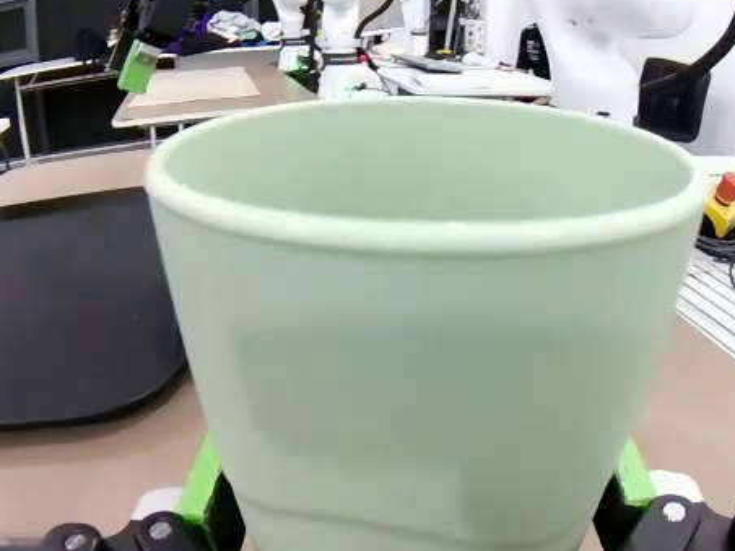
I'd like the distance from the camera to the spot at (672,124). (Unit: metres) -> 2.566m
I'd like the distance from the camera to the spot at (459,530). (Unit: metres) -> 0.079m
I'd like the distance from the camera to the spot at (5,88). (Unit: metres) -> 3.945m
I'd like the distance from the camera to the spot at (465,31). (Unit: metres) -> 4.420m
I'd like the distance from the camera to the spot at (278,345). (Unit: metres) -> 0.068m
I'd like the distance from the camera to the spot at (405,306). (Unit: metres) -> 0.061m
